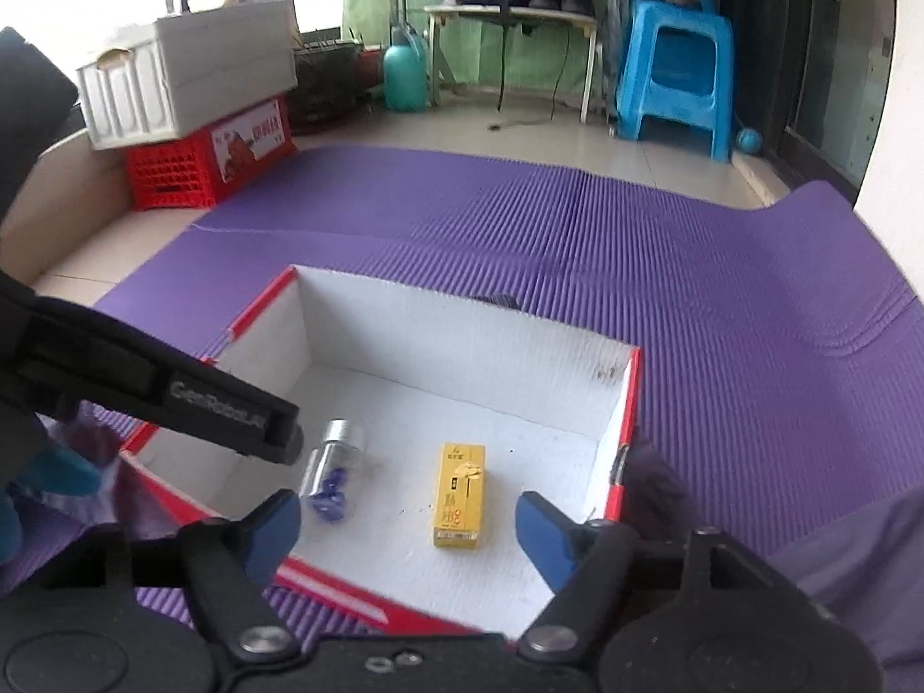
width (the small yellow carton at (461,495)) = 32 mm.
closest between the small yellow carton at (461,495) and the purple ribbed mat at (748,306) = The small yellow carton.
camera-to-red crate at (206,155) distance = 791 mm.
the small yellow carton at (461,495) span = 77 mm.
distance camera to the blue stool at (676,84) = 1051 mm.
